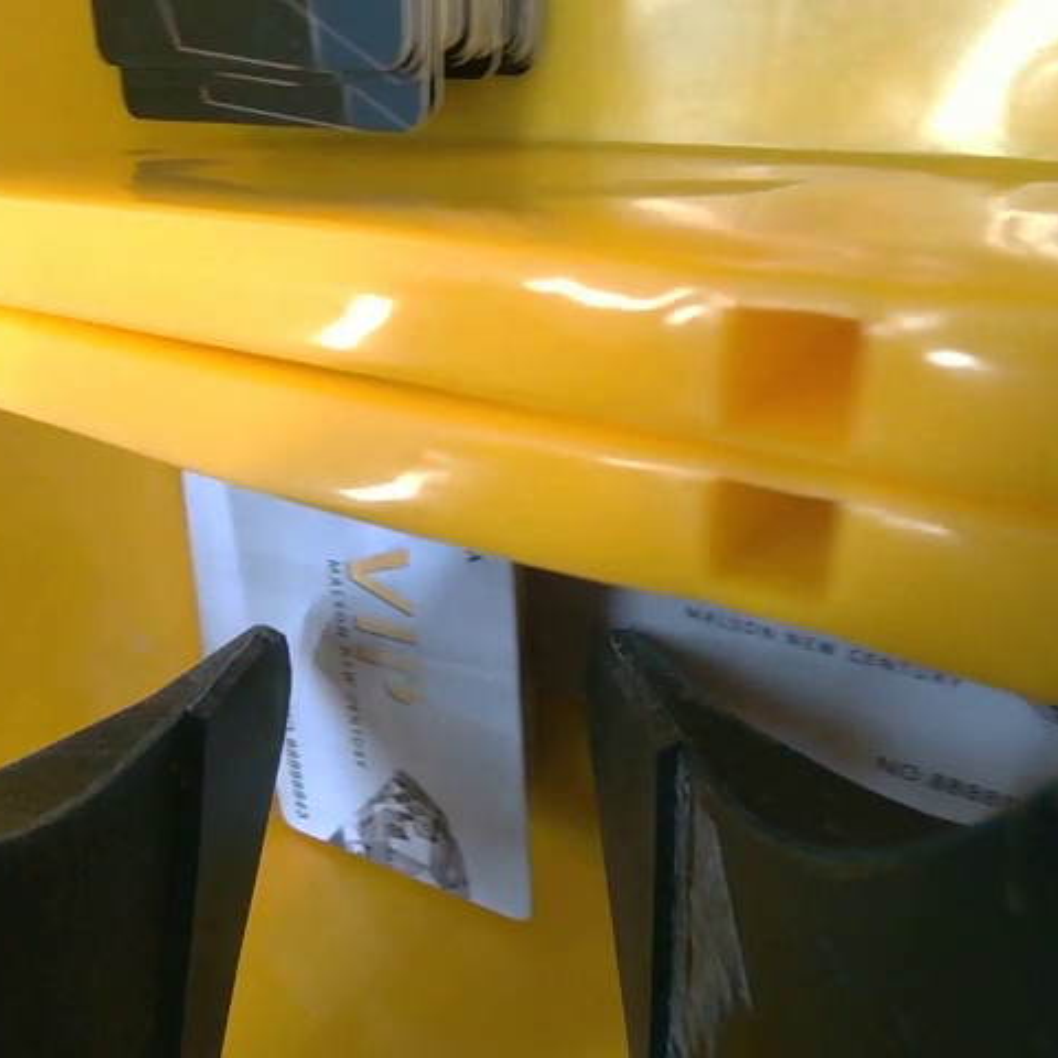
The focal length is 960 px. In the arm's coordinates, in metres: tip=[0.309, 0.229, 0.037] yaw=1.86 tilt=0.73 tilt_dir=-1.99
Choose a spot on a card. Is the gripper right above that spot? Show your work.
Card: at (393, 607)
Going straight down, the gripper lands at: (431, 651)
Error right in the image ≈ -0.004 m
Error up in the image ≈ 0.008 m
Image right, in the arm's axes = (cos(yaw), sin(yaw)) = (cos(1.86), sin(1.86)) = (-0.285, 0.958)
Image up, in the arm's axes = (-sin(yaw), cos(yaw)) = (-0.958, -0.285)
Move = error right × image right + error up × image up = -0.004 × (-0.285, 0.958) + 0.008 × (-0.958, -0.285) = (-0.007, -0.006) m
Target = tip + move = (0.309, 0.229) + (-0.007, -0.006) = (0.302, 0.223) m
Length of the move = √((-0.007)² + (-0.006)²) = 0.009 m
Lined up (within 0.02 m)? 0.009 < 0.02, so yes
